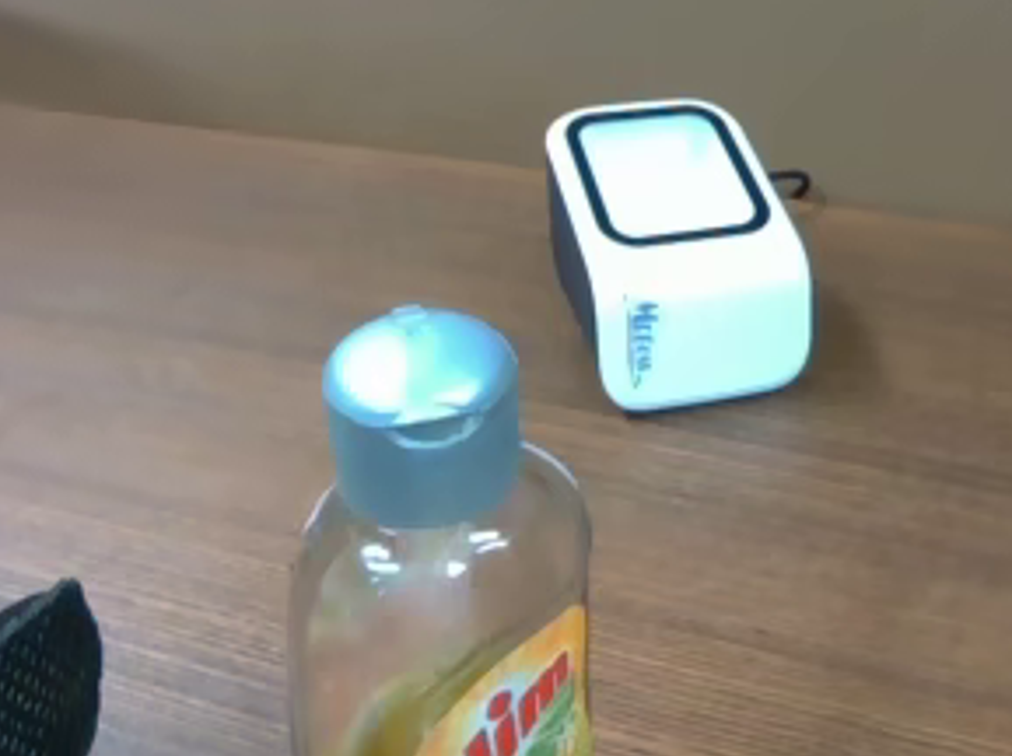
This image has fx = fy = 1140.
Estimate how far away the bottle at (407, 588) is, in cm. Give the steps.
Real size ≈ 5.1 cm
Edge pixels: (291, 590), (585, 586)
Size in the image = √((585 - 291)² + (590 - 586)²) = 294 px
Distance from the camera = focal length · real size / size in the image = 1140 · 5.1 / 294 = 19.8 cm
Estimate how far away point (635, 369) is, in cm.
44.2
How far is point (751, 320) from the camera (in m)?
0.448
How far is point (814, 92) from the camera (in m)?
0.615
